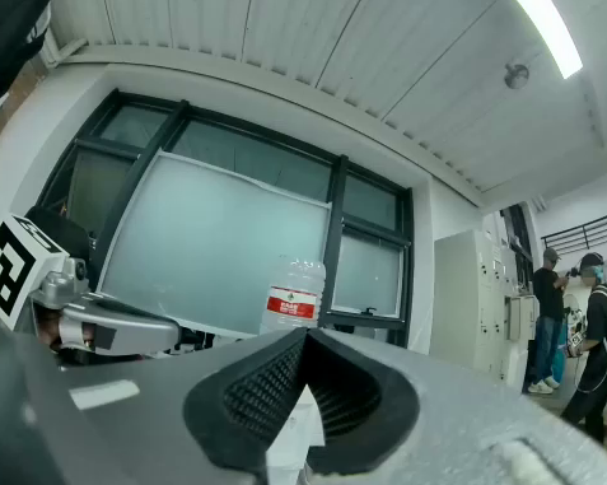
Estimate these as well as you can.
How much farther from the camera is point (248, 116) than the bottle @ (295, 294)? Tell me briefly. It's 81 cm deeper.
Find the distance between point (253, 281) and the camera. Tell me briefly. Looks like 138 cm.
Is point (382, 265) more than 110 cm from where the picture was taken? yes
Is point (293, 289) more distant from the camera than 170 cm? no
